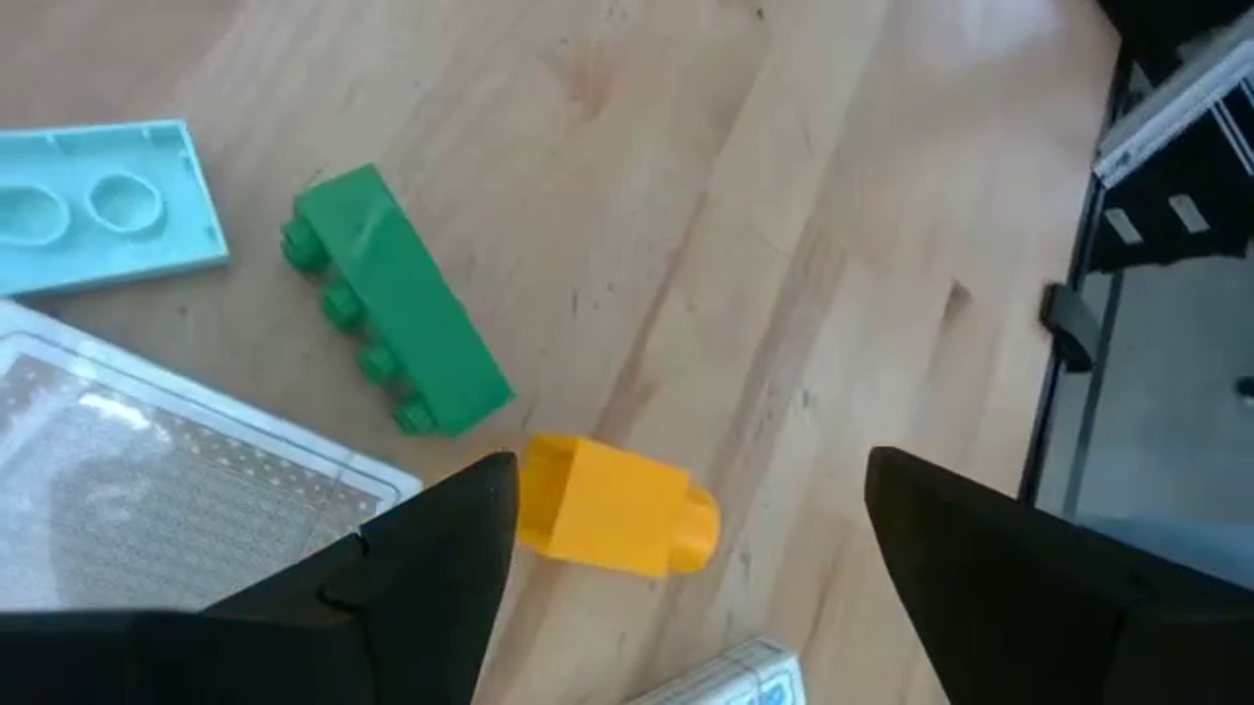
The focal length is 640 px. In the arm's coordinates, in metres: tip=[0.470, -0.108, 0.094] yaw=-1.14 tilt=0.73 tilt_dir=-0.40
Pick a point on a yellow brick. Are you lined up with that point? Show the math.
Yellow brick: pixel (612, 508)
Going straight down, the gripper lands at: (496, 455)
Error right in the picture ~ 0.020 m
Error up in the picture ~ -0.014 m
Picture right, in the arm's axes = (cos(yaw), sin(yaw)) = (cos(-1.14), sin(-1.14)) = (0.418, -0.909)
Picture up, in the arm's axes = (-sin(yaw), cos(yaw)) = (0.909, 0.418)
Move = error right * picture right + error up * picture up = 0.020 * (0.418, -0.909) + (-0.014) * (0.909, 0.418) = (-0.004, -0.024) m
Goal = tip + move = (0.470, -0.108) + (-0.004, -0.024) = (0.466, -0.132) m
Distance to move = sqrt((-0.004)**2 + (-0.024)**2) = 0.024 m
Lined up (within 0.02 m)? 0.024 >= 0.02, so no
